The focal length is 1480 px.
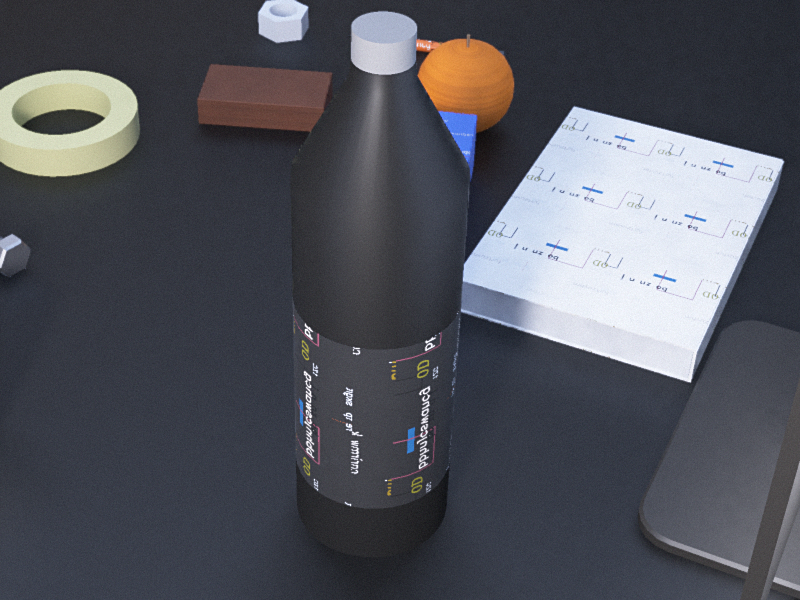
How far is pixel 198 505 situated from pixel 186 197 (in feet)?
1.03

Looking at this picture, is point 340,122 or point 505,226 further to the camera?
point 505,226

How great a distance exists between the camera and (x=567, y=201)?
1066 millimetres

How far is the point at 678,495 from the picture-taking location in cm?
86.7

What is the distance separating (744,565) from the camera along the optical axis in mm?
827

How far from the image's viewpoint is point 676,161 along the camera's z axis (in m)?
1.11

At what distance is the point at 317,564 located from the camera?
83.1 cm

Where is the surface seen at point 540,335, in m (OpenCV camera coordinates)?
(0.094, 0.024, 0.990)

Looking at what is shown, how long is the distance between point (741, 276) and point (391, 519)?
0.36 m

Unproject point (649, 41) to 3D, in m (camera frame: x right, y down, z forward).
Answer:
(0.220, -0.228, 1.309)

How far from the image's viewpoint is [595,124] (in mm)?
1148

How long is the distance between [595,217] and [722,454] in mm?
226

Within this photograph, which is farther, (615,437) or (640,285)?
(640,285)

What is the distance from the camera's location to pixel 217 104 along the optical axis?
116.9 cm

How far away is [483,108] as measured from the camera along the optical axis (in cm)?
114.2

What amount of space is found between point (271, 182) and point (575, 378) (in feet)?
0.99
